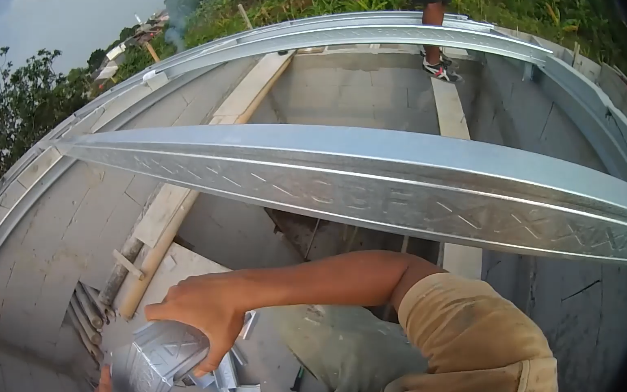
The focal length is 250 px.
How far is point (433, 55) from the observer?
3.723 ft

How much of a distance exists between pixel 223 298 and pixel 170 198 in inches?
42.19

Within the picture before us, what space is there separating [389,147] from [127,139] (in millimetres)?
339

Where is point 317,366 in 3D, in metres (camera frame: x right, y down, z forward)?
(0.017, 0.318, 0.389)

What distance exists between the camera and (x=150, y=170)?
295 millimetres

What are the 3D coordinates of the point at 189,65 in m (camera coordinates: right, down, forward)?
(-0.723, -0.784, 1.210)

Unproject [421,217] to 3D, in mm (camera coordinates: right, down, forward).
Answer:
(76, 15, 164)

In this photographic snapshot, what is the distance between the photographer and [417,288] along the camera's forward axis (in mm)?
257

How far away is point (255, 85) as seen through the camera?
151.3cm

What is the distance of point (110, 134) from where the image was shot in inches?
12.27

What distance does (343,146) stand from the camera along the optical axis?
0.15 meters

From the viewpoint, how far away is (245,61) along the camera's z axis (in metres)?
1.80

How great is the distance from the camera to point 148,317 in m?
0.22

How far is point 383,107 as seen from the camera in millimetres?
1961
